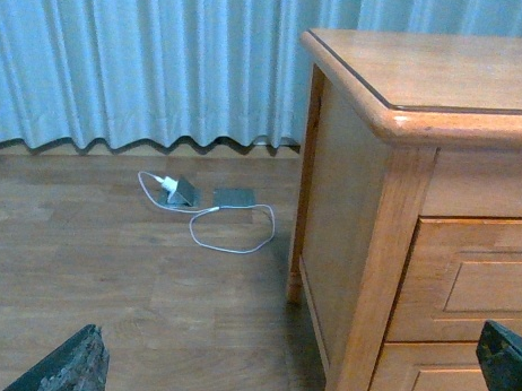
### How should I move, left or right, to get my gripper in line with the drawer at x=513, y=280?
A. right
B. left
A.

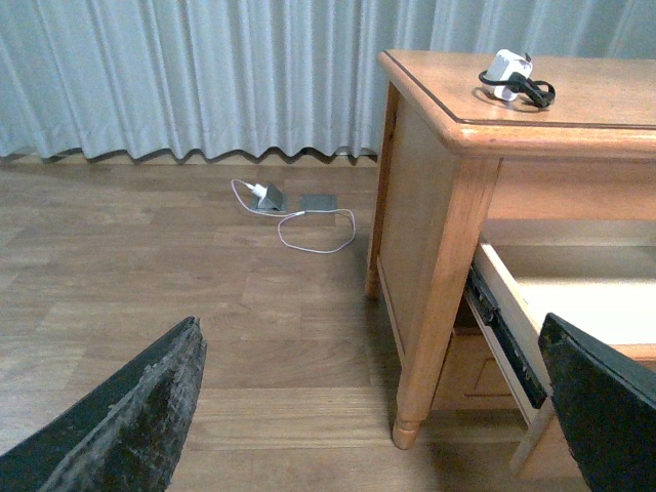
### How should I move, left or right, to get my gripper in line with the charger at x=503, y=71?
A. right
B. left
A.

